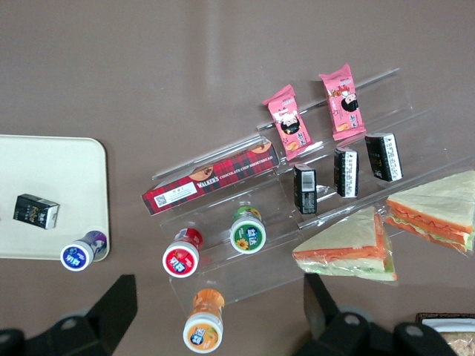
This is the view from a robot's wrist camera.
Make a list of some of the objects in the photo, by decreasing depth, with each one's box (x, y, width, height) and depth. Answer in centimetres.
- clear plastic tray: [170, 156, 305, 158]; 62.8 cm
- clear plastic tray: [161, 175, 139, 137]; 62.8 cm
- white tray: [0, 135, 110, 125]; 58.9 cm
- clear plastic tray: [281, 111, 167, 117]; 57.8 cm
- small black box: [13, 194, 46, 35]; 57.5 cm
- clear plastic tray: [152, 134, 117, 50]; 57.2 cm
- clear plastic tray: [258, 69, 155, 104]; 56.1 cm
- purple bottle: [60, 231, 47, 40]; 53.2 cm
- pink snack packet: [263, 85, 51, 75]; 50.1 cm
- pink snack packet: [319, 64, 47, 76]; 49.9 cm
- red plaid cookie box: [142, 142, 137, 73]; 47.2 cm
- small black box: [294, 164, 23, 50]; 44.7 cm
- small black box: [334, 147, 25, 51]; 44.1 cm
- small black box: [365, 133, 38, 49]; 43.8 cm
- orange bottle: [183, 289, 42, 65]; 39.2 cm
- wrapped sandwich: [292, 207, 104, 74]; 37.4 cm
- wrapped sandwich: [386, 171, 89, 83]; 37.1 cm

